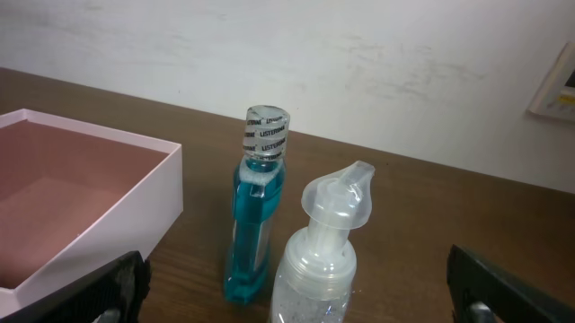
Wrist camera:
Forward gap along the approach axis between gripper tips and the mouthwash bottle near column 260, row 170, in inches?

Counting only the direction the gripper points, the mouthwash bottle near column 260, row 170 is ahead of the jaw tips by 4.6 in.

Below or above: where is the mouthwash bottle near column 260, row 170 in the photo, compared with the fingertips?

The mouthwash bottle near column 260, row 170 appears above the fingertips in the photo.

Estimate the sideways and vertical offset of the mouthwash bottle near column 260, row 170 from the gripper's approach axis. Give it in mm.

In the gripper's frame, pointing the fingers straight at the mouthwash bottle near column 260, row 170 calls for a shift of 18 mm to the left and 22 mm down.

